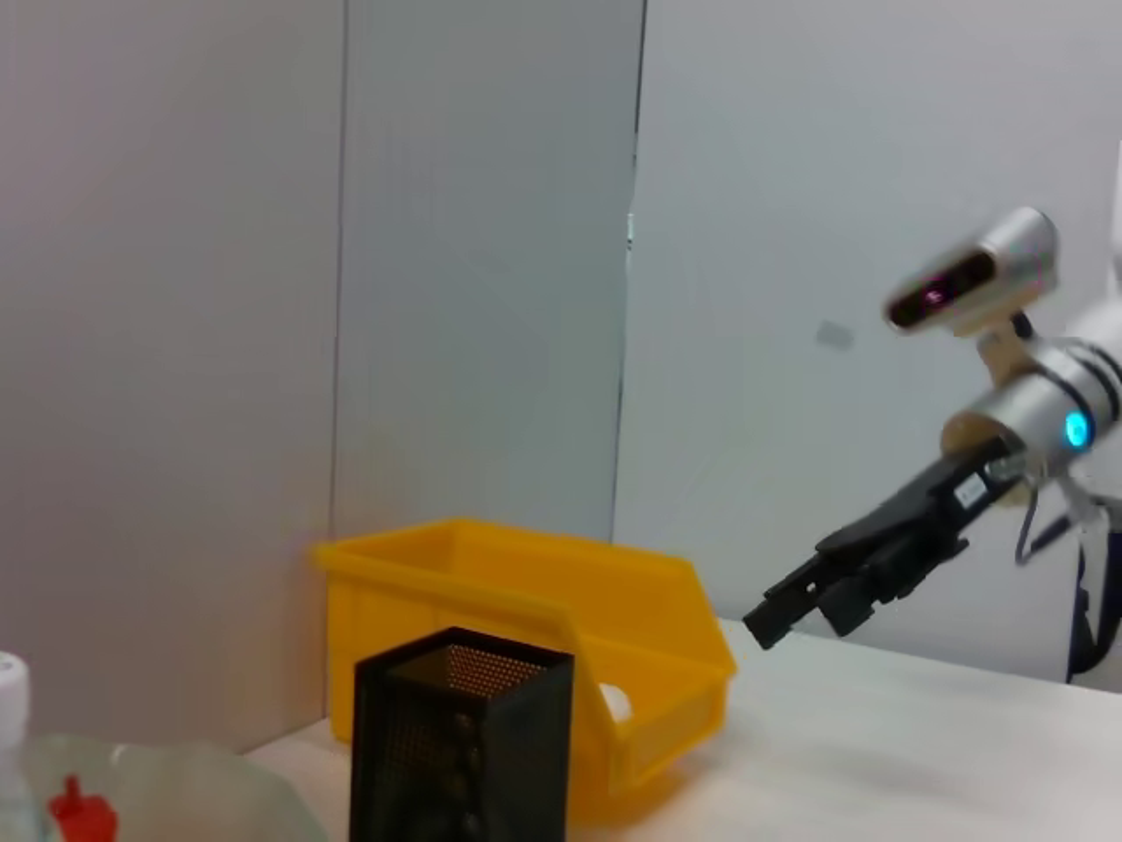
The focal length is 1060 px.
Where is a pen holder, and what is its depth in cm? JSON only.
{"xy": [461, 711], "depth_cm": 43.5}
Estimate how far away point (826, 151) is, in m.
0.919
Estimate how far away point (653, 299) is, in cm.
99.5
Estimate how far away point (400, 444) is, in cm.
72.4
